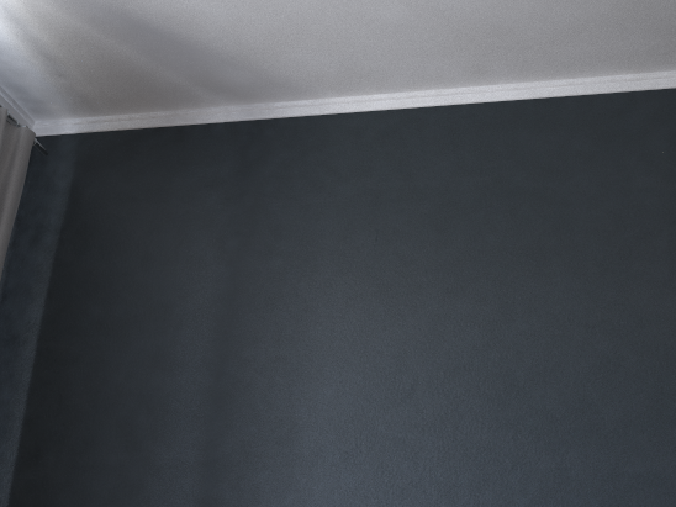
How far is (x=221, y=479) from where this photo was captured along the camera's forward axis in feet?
11.2

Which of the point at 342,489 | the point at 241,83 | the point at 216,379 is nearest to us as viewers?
the point at 342,489

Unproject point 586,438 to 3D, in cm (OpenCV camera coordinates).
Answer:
(72, 54, 318)

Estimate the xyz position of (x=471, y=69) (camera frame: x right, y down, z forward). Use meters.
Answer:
(0.44, -0.61, 3.64)

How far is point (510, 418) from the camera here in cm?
326

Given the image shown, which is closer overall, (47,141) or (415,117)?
(415,117)

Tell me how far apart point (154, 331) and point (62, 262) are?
478 mm

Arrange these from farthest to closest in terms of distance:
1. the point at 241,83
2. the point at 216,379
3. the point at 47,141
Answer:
the point at 47,141, the point at 241,83, the point at 216,379

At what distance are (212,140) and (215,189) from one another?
0.67ft

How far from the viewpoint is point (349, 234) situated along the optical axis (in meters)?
3.64

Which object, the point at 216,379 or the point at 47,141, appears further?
the point at 47,141

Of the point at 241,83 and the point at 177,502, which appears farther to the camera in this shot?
the point at 241,83

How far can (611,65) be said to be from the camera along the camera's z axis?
3565 mm

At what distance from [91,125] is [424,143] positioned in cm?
128

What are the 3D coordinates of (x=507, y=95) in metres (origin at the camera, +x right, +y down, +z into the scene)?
(0.57, -0.53, 3.70)

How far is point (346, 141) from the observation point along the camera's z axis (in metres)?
3.79

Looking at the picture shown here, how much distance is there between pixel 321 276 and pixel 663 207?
3.63 ft

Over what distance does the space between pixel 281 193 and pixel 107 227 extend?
647 mm

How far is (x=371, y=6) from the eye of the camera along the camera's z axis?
336cm

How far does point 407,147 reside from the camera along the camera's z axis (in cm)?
372

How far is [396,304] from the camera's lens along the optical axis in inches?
138

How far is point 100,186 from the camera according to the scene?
13.0 ft

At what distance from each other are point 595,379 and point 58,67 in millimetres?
2079
